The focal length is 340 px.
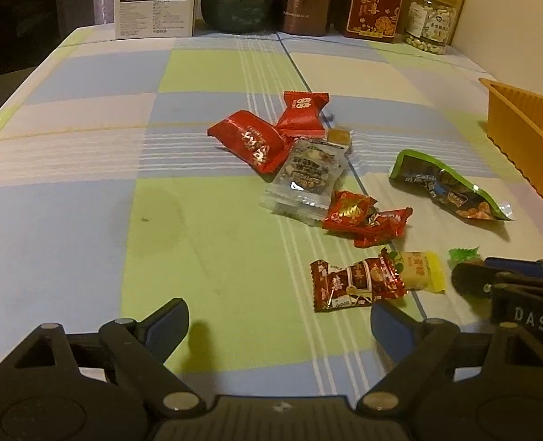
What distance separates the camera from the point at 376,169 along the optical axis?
282mm

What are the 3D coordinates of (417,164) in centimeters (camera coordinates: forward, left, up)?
(24.1, -11.0, 4.3)

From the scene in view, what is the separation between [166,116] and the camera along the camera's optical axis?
307mm

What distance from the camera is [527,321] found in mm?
112

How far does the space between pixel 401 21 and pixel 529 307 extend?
0.71m

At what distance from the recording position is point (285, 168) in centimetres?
23.8

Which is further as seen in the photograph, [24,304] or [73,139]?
[73,139]

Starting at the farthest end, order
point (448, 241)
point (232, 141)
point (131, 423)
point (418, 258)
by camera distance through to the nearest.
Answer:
point (232, 141)
point (448, 241)
point (418, 258)
point (131, 423)

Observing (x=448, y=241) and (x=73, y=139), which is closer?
(x=448, y=241)

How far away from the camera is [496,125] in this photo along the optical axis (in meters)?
0.33

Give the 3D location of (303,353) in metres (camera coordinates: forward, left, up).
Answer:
(0.166, -0.016, -0.068)

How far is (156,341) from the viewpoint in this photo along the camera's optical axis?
0.361 feet

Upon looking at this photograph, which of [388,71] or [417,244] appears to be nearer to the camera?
[417,244]

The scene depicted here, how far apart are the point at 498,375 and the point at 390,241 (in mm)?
171

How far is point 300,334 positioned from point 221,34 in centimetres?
50.8

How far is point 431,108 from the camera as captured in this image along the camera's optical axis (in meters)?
0.39

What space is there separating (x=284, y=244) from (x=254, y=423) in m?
0.16

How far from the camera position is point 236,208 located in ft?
0.77

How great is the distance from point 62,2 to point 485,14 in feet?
3.02

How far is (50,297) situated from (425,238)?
250 millimetres

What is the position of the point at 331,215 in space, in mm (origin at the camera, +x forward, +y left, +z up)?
(221, -39, 3)

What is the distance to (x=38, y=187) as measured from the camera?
0.735 feet

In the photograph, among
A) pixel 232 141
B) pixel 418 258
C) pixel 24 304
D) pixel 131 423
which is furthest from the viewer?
pixel 232 141
